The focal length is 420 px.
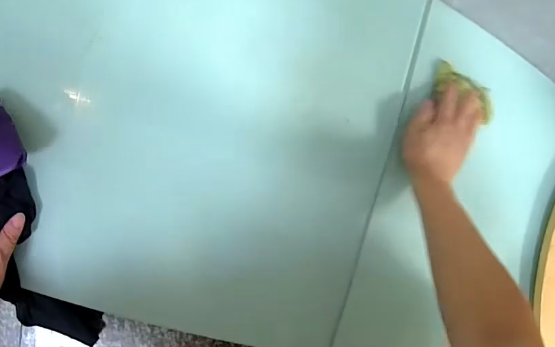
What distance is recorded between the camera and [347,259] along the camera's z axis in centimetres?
47.5

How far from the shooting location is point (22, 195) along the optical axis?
1.224 ft

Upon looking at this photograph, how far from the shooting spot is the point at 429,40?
509 mm

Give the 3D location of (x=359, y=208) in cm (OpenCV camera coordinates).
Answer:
(9.5, 4.0, 48.0)

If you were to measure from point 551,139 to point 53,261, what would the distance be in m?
0.709

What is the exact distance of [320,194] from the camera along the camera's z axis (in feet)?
1.545

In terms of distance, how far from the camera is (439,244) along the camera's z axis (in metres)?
0.384

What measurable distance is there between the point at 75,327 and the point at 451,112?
0.528 metres

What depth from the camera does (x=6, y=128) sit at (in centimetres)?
34.5

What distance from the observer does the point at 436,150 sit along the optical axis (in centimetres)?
43.8

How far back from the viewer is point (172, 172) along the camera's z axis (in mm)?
440

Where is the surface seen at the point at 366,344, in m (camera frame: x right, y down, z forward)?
(0.106, 0.205, 0.466)

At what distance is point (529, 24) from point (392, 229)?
34.4 cm

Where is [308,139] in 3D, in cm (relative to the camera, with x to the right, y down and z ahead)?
(3.4, -3.8, 47.0)

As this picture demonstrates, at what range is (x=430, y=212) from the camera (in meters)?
0.410
